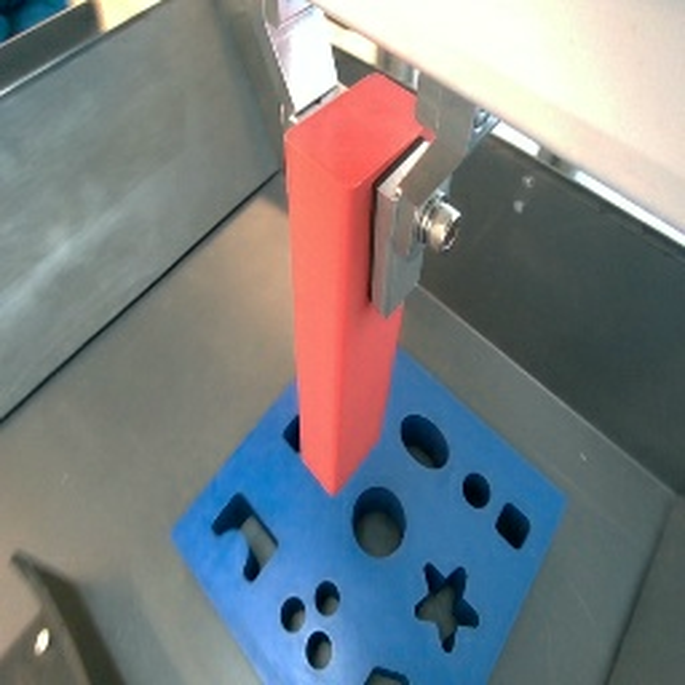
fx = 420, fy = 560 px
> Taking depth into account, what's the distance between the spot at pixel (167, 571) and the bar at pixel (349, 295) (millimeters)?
It comes to 325 mm.
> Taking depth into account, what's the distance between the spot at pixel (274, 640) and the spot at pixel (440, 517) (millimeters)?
It comes to 142 mm.
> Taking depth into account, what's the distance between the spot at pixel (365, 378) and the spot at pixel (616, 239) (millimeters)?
It comes to 280 mm.
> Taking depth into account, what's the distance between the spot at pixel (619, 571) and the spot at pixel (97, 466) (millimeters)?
It comes to 484 mm.
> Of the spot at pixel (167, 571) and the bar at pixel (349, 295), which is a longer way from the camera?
The spot at pixel (167, 571) is further away.
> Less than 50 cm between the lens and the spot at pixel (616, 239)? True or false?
True
